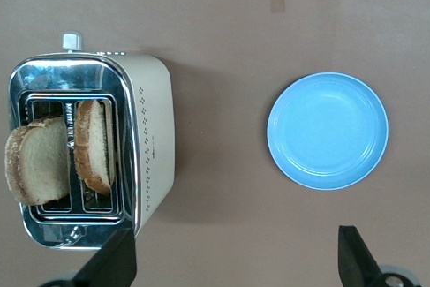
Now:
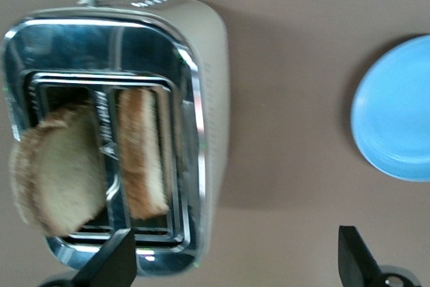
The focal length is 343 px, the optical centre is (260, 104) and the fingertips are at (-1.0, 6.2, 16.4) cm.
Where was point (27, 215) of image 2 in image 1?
[12, 182]
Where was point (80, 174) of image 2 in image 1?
[51, 163]
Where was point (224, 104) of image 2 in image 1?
[168, 127]
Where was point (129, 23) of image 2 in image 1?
[89, 60]
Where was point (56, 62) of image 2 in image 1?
[42, 85]
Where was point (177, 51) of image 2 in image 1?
[118, 77]
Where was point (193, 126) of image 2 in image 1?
[127, 126]
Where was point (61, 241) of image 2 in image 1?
[34, 219]
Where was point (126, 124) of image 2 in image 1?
[79, 117]
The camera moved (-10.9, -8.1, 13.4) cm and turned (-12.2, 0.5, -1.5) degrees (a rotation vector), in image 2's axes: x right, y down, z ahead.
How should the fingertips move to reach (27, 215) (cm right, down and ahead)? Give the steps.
Match in image 1: (12, 182)
Lens distortion: small
With the camera's turn undone = (12, 182) rotated by (12.2, -0.5, 1.5) degrees = (12, 102)
Shift in y = 102 - 215 = -113 px
Pixels from centre = 102 - 104 = -2 px
Depth = (focal length * move down - pixels from centre * move ahead) / shift = (343 * (-8.1) - (-2) * 13.4) / (-113) = (-2778.3 - (-26.8)) / (-113) = -2751.5 / (-113) = 24.3 cm
Right of the camera ~ -16.7 cm
Down from the camera ~ 8.0 cm
From the fingertips = (right, down, depth) - fingertips = (-16.7, 8.0, 24.3) - (-1.0, 6.2, 16.4) = (-15.7, 1.8, 7.9) cm
Between the fingers? no
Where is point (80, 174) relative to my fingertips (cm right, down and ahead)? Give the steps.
Match in image 1: (51, 163)
Lens distortion: small
With the camera's turn undone = (51, 163) rotated by (12.2, -0.5, 1.5) degrees = (49, 84)
Shift in y = 84 - 174 = -90 px
Pixels from centre = 84 - 104 = -20 px
Depth = (focal length * move down - pixels from centre * move ahead) / shift = (343 * (-8.1) - (-20) * 13.4) / (-90) = (-2778.3 - (-268)) / (-90) = -2510.3 / (-90) = 27.9 cm
Right of the camera ~ -14.8 cm
Down from the camera ~ 5.7 cm
From the fingertips = (right, down, depth) - fingertips = (-14.8, 5.7, 27.9) - (-1.0, 6.2, 16.4) = (-13.8, -0.5, 11.5) cm
Between the fingers? no
